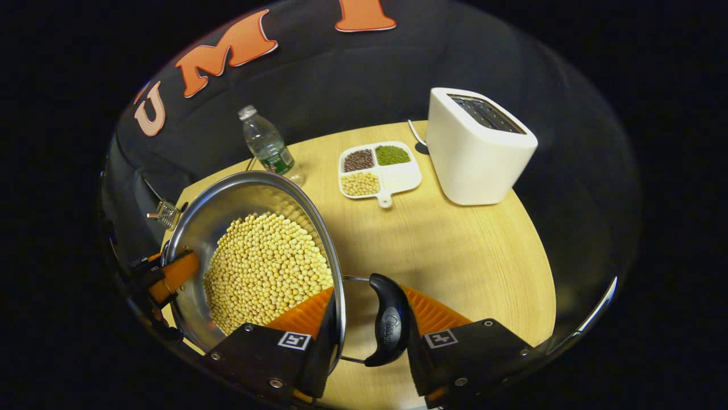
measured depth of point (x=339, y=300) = 0.106 metres
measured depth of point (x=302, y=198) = 0.146 metres
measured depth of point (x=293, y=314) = 0.097 metres
